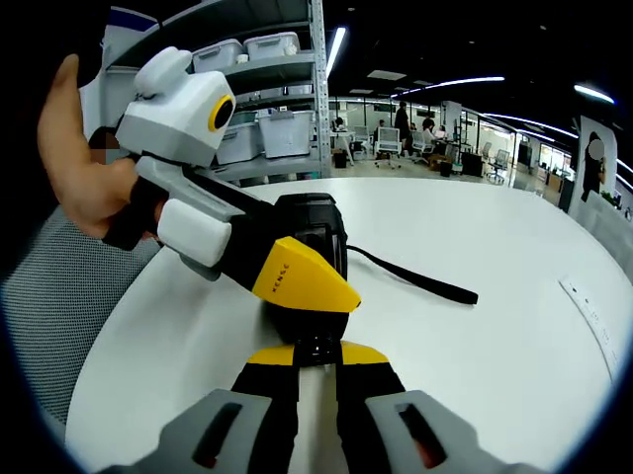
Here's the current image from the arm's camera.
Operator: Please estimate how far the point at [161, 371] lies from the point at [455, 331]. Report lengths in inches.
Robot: Just about 8.9 in.
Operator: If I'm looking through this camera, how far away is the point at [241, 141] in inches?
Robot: It's about 41.0 in away.
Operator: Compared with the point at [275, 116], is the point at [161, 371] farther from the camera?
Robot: nope
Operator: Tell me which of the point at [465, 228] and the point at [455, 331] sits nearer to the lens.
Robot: Looks like the point at [455, 331].
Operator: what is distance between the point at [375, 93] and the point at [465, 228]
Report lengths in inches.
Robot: ~253.8 in
